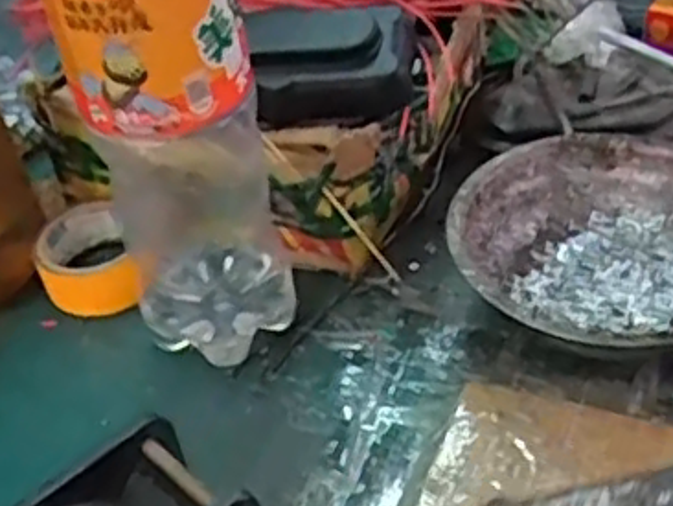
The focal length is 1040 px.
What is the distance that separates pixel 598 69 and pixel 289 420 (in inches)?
10.40

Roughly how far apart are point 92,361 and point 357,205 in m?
0.128

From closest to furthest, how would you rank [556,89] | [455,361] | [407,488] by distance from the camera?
[407,488]
[455,361]
[556,89]

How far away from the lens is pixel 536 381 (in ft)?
1.321

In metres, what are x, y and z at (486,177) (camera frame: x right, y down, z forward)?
(0.064, -0.032, 0.442)

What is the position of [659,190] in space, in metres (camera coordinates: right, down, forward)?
(0.144, -0.028, 0.453)

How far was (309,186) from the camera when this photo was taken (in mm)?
436

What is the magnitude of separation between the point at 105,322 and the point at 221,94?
0.147 m

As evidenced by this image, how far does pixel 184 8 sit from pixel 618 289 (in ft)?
0.696

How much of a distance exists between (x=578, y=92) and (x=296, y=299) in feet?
0.632

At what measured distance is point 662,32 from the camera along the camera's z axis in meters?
0.563

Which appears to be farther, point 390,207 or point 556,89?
point 556,89

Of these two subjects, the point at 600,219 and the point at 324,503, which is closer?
the point at 324,503

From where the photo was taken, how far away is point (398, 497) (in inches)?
14.60

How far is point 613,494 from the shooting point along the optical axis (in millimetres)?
163

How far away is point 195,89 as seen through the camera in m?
0.343

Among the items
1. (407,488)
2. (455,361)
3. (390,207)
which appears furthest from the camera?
(390,207)

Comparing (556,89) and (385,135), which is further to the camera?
(556,89)

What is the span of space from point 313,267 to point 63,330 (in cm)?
11.1

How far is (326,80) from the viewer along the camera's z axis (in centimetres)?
42.7

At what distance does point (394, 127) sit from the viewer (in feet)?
1.431

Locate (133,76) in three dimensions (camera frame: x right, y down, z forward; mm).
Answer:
(-64, -56, 333)

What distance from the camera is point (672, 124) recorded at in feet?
1.690
